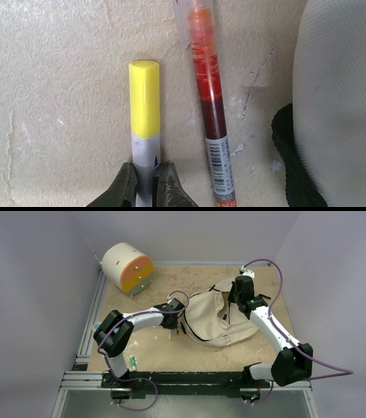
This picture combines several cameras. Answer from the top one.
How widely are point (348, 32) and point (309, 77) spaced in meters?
0.018

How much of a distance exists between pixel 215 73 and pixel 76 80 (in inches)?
2.28

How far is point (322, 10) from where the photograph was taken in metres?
0.098

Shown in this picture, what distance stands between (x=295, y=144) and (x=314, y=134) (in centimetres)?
1.1

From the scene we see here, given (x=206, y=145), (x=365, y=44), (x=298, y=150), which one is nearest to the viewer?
(x=365, y=44)

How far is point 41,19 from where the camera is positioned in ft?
0.406

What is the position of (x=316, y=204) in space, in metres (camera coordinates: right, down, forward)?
(0.048, 0.036, 0.114)

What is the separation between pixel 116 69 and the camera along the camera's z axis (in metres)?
0.133

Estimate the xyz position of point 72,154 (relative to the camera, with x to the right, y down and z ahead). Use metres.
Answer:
(-0.052, 0.024, 0.145)

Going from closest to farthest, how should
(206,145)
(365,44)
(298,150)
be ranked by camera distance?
(365,44) < (298,150) < (206,145)

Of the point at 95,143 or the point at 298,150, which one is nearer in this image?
the point at 298,150

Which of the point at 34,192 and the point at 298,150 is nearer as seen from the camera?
the point at 298,150

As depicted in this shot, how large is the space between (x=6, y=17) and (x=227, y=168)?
11.1 cm

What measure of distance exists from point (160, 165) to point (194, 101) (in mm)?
31

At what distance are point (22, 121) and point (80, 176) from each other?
0.037 meters

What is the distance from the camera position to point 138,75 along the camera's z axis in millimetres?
126

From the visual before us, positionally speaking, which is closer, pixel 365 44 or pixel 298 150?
pixel 365 44

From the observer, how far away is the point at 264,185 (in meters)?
0.158

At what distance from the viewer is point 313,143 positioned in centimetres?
11.5

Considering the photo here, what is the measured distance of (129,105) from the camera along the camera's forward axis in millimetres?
138

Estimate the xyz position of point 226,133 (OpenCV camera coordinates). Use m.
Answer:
(0.018, 0.013, 0.138)

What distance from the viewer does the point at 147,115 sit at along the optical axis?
0.432 feet

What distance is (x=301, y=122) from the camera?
0.116 meters
